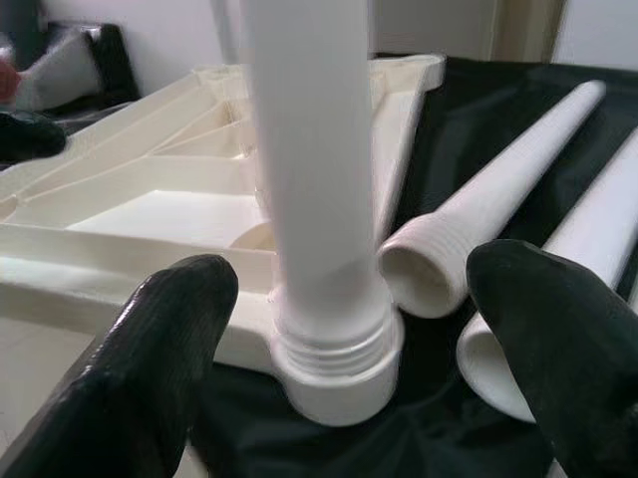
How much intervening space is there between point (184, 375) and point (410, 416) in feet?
0.394

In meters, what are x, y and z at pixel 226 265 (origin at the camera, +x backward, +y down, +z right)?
(-0.097, 0.008, -0.022)

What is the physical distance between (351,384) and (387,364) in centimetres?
1.6

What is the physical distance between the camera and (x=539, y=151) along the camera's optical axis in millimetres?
279

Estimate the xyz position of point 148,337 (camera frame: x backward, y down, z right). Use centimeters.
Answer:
(-6.2, 1.6, -2.7)

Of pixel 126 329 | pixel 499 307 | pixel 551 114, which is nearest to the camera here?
pixel 126 329

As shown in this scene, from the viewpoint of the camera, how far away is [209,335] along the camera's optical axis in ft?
0.272

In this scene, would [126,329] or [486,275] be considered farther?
[486,275]

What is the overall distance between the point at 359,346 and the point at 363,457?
0.046 m

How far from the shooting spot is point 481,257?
9.6cm

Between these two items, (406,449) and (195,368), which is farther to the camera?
(406,449)

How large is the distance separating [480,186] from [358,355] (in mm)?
139

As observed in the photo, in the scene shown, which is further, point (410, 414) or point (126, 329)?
point (410, 414)

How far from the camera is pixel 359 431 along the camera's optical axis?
15.8 centimetres

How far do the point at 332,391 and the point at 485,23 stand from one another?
0.929 metres

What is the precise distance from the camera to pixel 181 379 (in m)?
0.067

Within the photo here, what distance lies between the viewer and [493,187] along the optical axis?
23.3 cm

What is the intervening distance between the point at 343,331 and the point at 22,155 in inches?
6.73

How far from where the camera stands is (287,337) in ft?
0.495

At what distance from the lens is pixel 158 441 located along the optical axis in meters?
0.062

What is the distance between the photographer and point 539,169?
263 millimetres

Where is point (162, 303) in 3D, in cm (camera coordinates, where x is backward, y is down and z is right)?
(-6.9, 1.2, -2.7)

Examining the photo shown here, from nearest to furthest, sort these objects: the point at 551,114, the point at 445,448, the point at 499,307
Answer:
the point at 499,307 < the point at 445,448 < the point at 551,114
